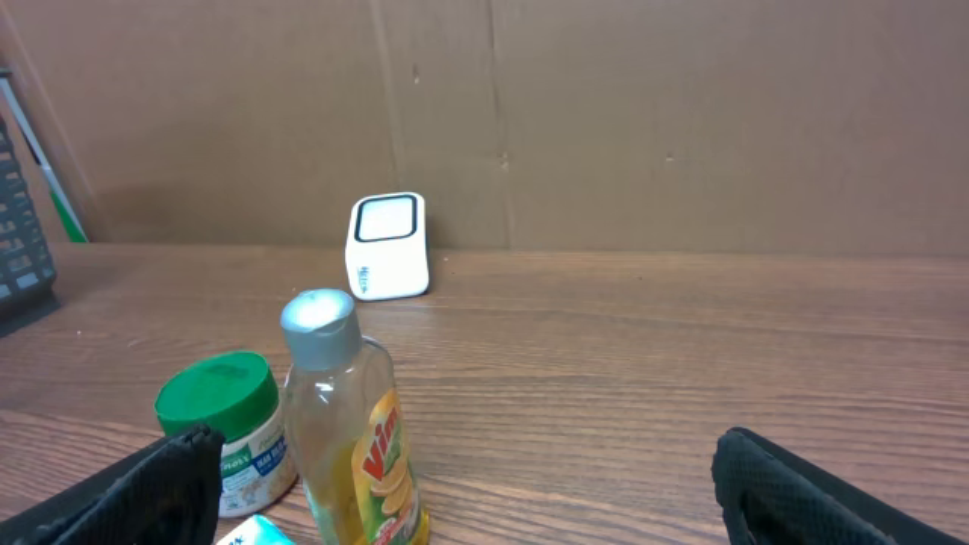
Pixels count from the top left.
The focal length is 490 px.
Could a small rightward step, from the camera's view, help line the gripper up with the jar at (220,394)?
No
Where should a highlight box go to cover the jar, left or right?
Left
